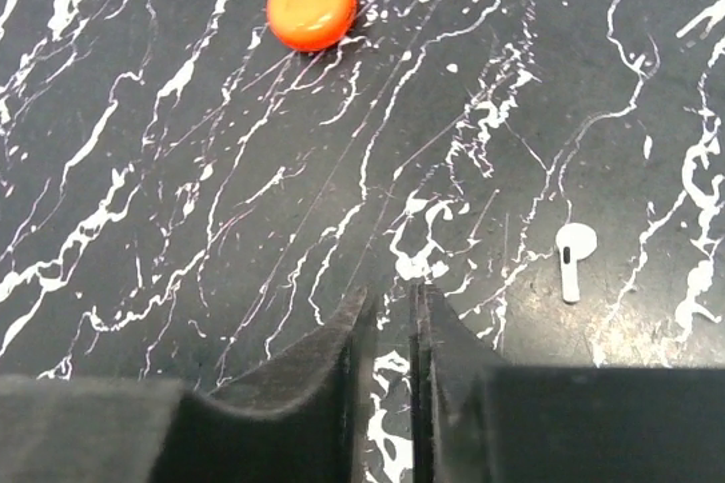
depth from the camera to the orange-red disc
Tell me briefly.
Maybe 27.5 centimeters.
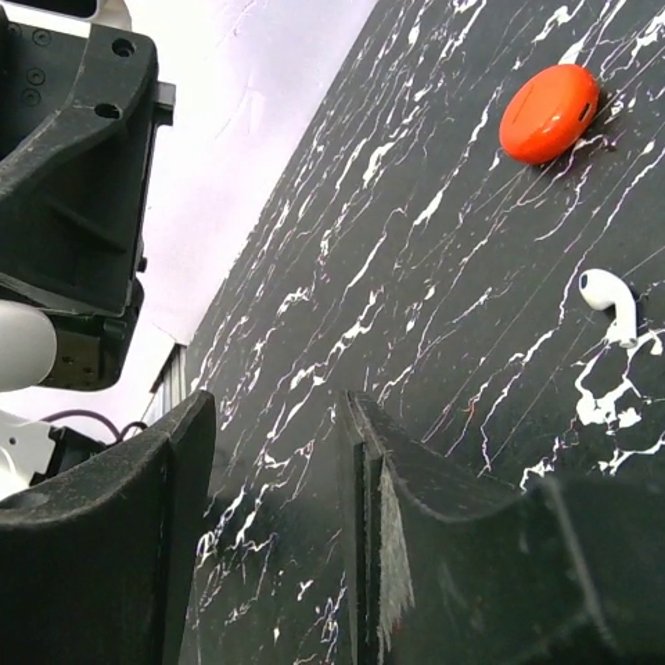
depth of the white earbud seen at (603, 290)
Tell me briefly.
Maybe 20.4 centimeters.
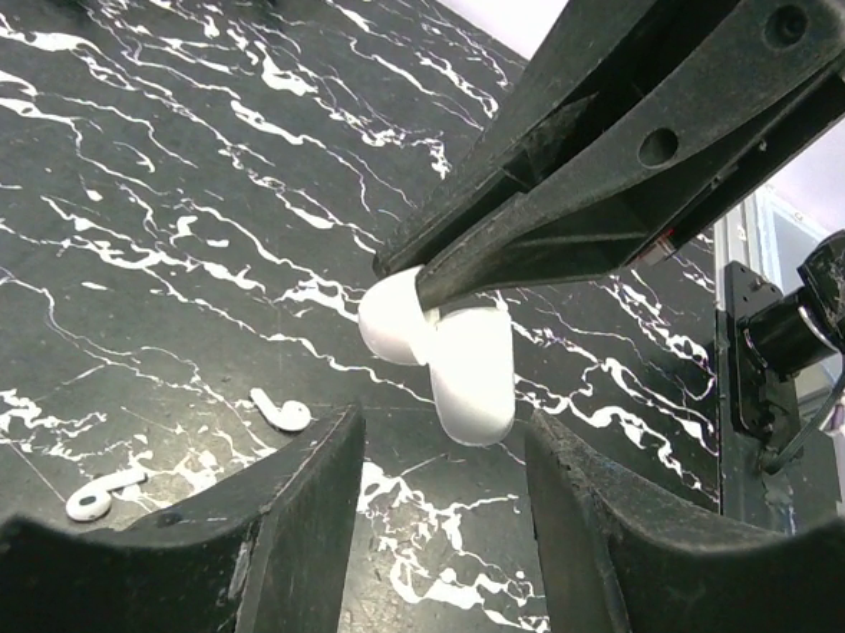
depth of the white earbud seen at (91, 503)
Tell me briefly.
Maybe 23.3 centimeters.
